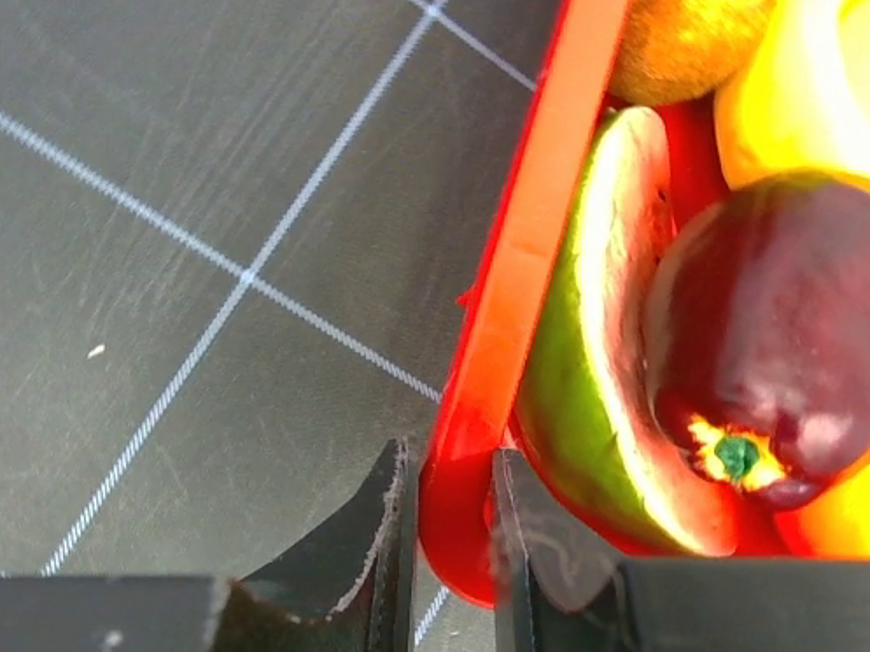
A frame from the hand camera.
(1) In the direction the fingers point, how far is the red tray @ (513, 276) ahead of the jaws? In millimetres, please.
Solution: 30 millimeters
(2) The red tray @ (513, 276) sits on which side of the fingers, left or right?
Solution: right
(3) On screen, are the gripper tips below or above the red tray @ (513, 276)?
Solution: below
